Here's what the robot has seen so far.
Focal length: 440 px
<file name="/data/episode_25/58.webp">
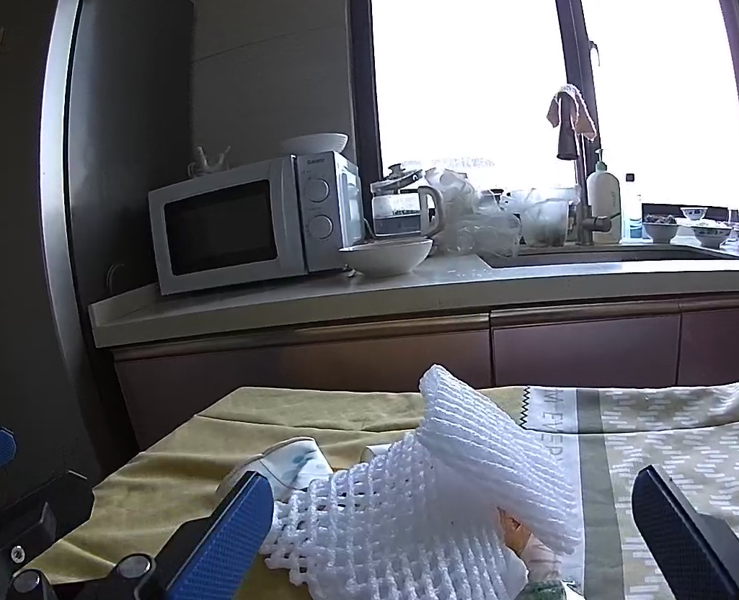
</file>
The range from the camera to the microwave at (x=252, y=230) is 90.3 cm.
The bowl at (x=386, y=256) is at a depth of 82.7 cm.
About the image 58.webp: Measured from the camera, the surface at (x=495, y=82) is 124.2 cm away.
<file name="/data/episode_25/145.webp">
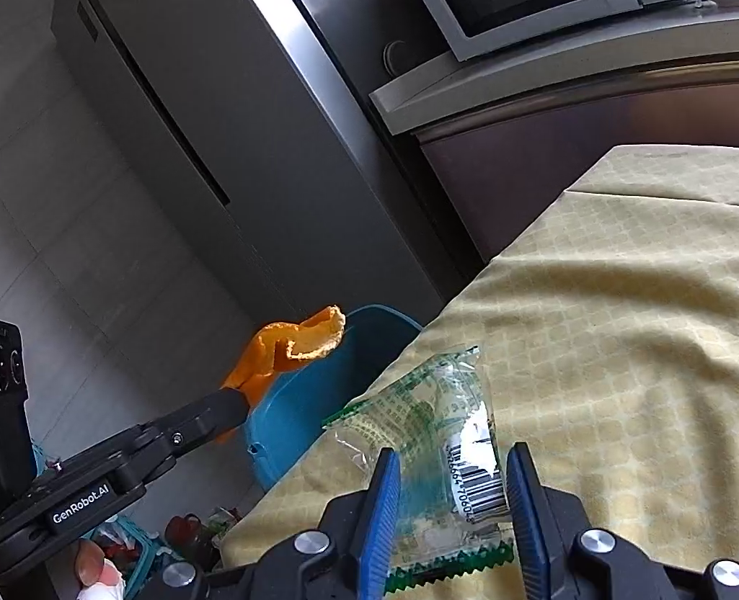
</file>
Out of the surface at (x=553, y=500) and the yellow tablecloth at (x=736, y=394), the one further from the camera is the yellow tablecloth at (x=736, y=394).
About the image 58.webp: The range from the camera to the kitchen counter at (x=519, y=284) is 65.7 cm.
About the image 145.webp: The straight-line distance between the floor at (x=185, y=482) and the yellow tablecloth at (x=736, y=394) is 161.3 cm.
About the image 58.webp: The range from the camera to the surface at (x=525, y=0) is 116.4 cm.
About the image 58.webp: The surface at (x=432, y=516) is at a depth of 17.5 cm.
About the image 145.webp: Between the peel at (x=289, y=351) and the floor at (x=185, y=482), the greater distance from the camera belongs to the floor.
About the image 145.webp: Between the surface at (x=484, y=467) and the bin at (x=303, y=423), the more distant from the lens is the bin at (x=303, y=423).
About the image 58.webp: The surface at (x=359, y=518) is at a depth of 16.7 cm.
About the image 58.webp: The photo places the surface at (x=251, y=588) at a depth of 21.6 cm.
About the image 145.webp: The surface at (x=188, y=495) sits 138.5 cm from the camera.
